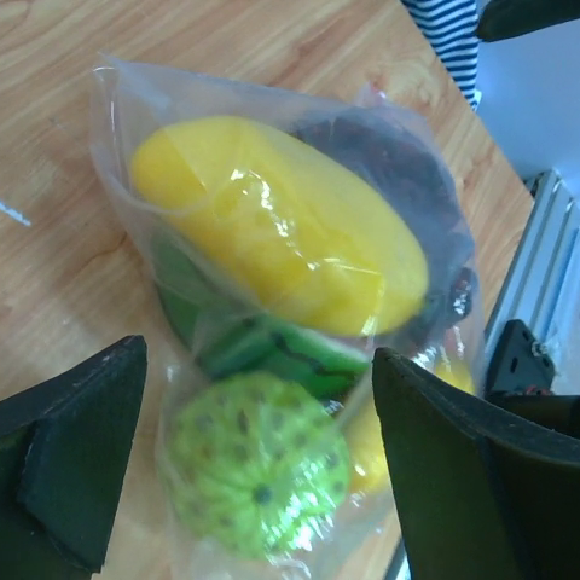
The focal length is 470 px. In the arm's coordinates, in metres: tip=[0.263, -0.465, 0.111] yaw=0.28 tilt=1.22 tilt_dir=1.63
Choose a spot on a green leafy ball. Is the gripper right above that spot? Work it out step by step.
Green leafy ball: pixel (250, 459)
Going straight down, the gripper lands at: (152, 378)
Gap right in the picture ≈ 0.016 m
Gap up in the picture ≈ -0.034 m
Picture right, in the arm's axes = (cos(yaw), sin(yaw)) = (cos(0.28), sin(0.28)) = (0.961, 0.276)
Picture up, in the arm's axes = (-sin(yaw), cos(yaw)) = (-0.276, 0.961)
Move = gap right × picture right + gap up × picture up = 0.016 × (0.961, 0.276) + (-0.034) × (-0.276, 0.961) = (0.025, -0.028) m
Goal = tip + move = (0.263, -0.465) + (0.025, -0.028) = (0.288, -0.493) m
Distance to move = √(0.025² + (-0.028)²) = 0.038 m
Lined up (within 0.02 m)? 0.038 ≥ 0.02, so no
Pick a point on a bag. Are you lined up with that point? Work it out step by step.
Bag: pixel (265, 242)
Going straight down, the gripper lands at: (152, 378)
Gap right in the picture ≈ 0.001 m
Gap up in the picture ≈ 0.037 m
Picture right, in the arm's axes = (cos(yaw), sin(yaw)) = (cos(0.28), sin(0.28)) = (0.961, 0.276)
Picture up, in the arm's axes = (-sin(yaw), cos(yaw)) = (-0.276, 0.961)
Move = gap right × picture right + gap up × picture up = 0.001 × (0.961, 0.276) + 0.037 × (-0.276, 0.961) = (-0.009, 0.036) m
Goal = tip + move = (0.263, -0.465) + (-0.009, 0.036) = (0.254, -0.429) m
Distance to move = √((-0.009)² + 0.036²) = 0.037 m
Lined up (within 0.02 m)? 0.037 ≥ 0.02, so no
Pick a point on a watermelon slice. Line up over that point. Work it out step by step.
Watermelon slice: pixel (277, 351)
Going straight down, the gripper lands at: (152, 378)
Gap right in the picture ≈ 0.028 m
Gap up in the picture ≈ 0.008 m
Picture right, in the arm's axes = (cos(yaw), sin(yaw)) = (cos(0.28), sin(0.28)) = (0.961, 0.276)
Picture up, in the arm's axes = (-sin(yaw), cos(yaw)) = (-0.276, 0.961)
Move = gap right × picture right + gap up × picture up = 0.028 × (0.961, 0.276) + 0.008 × (-0.276, 0.961) = (0.025, 0.015) m
Goal = tip + move = (0.263, -0.465) + (0.025, 0.015) = (0.288, -0.450) m
Distance to move = √(0.025² + 0.015²) = 0.029 m
Already lined up (within 0.02 m)? 0.029 ≥ 0.02, so no
